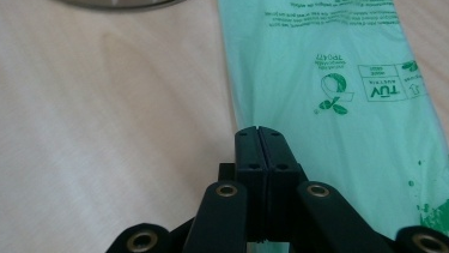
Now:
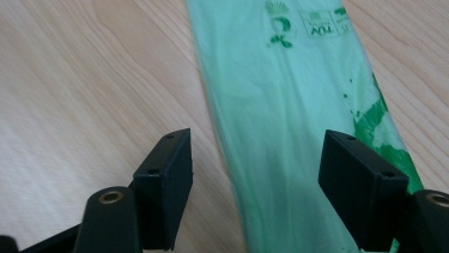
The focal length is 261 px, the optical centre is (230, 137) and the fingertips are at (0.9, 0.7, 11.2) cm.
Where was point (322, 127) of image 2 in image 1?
[379, 226]
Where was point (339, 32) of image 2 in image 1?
[407, 95]
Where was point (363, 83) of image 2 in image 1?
[436, 167]
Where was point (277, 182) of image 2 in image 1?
out of view
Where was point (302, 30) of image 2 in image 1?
[360, 91]
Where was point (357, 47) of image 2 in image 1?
[430, 117]
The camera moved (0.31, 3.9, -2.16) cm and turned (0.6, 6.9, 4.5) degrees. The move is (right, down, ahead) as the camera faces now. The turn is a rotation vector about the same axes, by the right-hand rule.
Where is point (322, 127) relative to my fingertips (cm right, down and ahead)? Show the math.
Same point in image 1: (379, 226)
Lens distortion: small
Corrected for the turn = (379, 226) rotated by (-0.6, -6.9, -4.5) degrees = (346, 214)
Shift in y = 214 − 127 = 87 px
Pixels from centre = 214 − 137 = 77 px
Depth = (focal length × move down − pixels from centre × move ahead) ÷ shift = (261 × 3.9 − 77 × (-2.16)) ÷ 87 = (1017.9 − (-166.32)) ÷ 87 = 1184.22 ÷ 87 = 13.6 cm
Right of the camera = (x − centre x) × depth ÷ focal length = (322 − 230) × 13.6 ÷ 261 = 4.8 cm
Down from the camera = (y − centre y) × depth ÷ focal length = (127 − 137) × 13.6 ÷ 261 = -0.5 cm
Offset = (right, down, depth) − fingertips = (4.8, -0.5, 13.6) − (0.9, 0.7, 11.2) = (3.9, -1.2, 2.4) cm
Would the fingertips close on that exact spot? no
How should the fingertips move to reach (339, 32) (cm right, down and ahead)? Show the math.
Same point in image 1: (407, 95)
Lens distortion: small
Corrected for the turn = (407, 95) rotated by (-0.6, -6.9, -4.5) degrees = (361, 89)
Shift in y = 89 − 32 = 57 px
Pixels from centre = 89 − 137 = -48 px
Depth = (focal length × move down − pixels from centre × move ahead) ÷ shift = (261 × 3.9 − (-48) × (-2.16)) ÷ 57 = (1017.9 − 103.68) ÷ 57 = 914.22 ÷ 57 = 16.0 cm
Right of the camera = (x − centre x) × depth ÷ focal length = (339 − 230) × 16.0 ÷ 261 = 6.7 cm
Down from the camera = (y − centre y) × depth ÷ focal length = (32 − 137) × 16.0 ÷ 261 = -6.4 cm
Offset = (right, down, depth) − fingertips = (6.7, -6.4, 16.0) − (0.9, 0.7, 11.2) = (5.8, -7.1, 4.8) cm
Would the fingertips close on that exact spot? no
